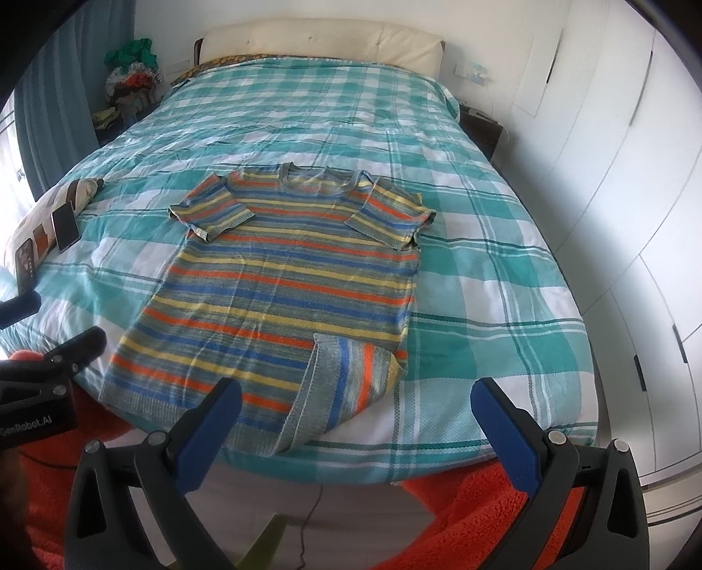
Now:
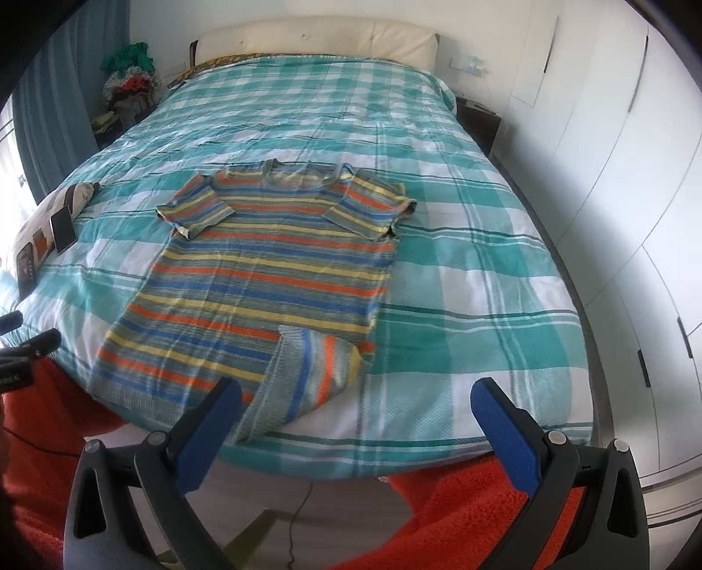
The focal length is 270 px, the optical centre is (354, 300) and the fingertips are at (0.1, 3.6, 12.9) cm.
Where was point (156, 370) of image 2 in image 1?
[181, 379]
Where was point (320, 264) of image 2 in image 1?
[348, 272]
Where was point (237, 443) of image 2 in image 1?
[277, 453]
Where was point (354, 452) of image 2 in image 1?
[390, 456]
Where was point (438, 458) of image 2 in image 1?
[468, 458]
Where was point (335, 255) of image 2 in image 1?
[362, 263]
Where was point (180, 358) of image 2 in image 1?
[207, 367]
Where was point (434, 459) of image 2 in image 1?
[464, 459]
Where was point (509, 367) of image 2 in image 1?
[527, 372]
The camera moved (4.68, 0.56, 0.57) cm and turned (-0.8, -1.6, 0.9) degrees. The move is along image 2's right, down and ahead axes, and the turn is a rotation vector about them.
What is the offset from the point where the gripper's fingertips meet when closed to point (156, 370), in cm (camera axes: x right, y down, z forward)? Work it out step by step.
Same point in image 1: (181, 379)
Lens distortion: too large to triangulate
Depth by eye ≈ 24.4 cm
Right of the camera ≈ -23.0 cm
Down from the camera ≈ 8.2 cm
Offset = (right, down, depth) - fingertips = (-23.0, 8.2, 24.4) - (0.1, 3.6, 12.9) = (-23.1, 4.6, 11.5) cm
Between the fingers? no
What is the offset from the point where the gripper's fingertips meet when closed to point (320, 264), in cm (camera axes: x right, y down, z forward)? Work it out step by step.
Same point in image 1: (348, 272)
Lens distortion: small
With the camera's turn undone = (348, 272) rotated by (0.8, 1.6, -0.9) degrees = (355, 268)
Shift in x = 355 - 320 = 35 px
Pixels from centre = 355 - 354 = 1 px
Depth = (focal length · move right - pixels from centre · move ahead) / shift = (270 · 4.68 - 1 · 0.57) / 35 = (1263.6 - 0.57) / 35 = 1263.03 / 35 = 36.1 cm
Right of the camera = (x - centre x) · depth / focal length = (320 - 354) · 36.1 / 270 = -4.5 cm
Down from the camera = (y - centre y) · depth / focal length = (264 - 300) · 36.1 / 270 = -4.8 cm
Offset = (right, down, depth) - fingertips = (-4.5, -4.8, 36.1) - (0.1, 3.6, 12.9) = (-4.6, -8.4, 23.2) cm
Between the fingers? no
